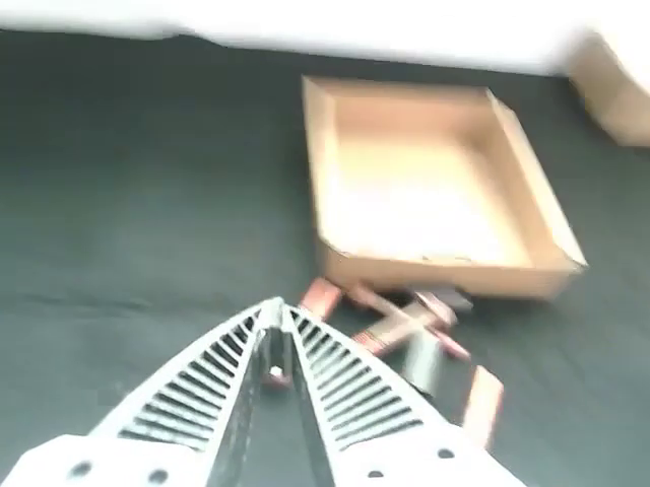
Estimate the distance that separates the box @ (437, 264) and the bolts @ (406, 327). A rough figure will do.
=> 4 cm
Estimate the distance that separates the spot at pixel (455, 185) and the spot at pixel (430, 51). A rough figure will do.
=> 21 cm
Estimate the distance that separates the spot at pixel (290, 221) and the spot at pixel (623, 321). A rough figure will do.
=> 24 cm
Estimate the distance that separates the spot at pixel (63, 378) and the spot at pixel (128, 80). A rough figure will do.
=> 24 cm
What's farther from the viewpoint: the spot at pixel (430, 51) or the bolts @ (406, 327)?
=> The spot at pixel (430, 51)
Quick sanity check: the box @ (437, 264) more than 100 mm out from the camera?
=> Yes
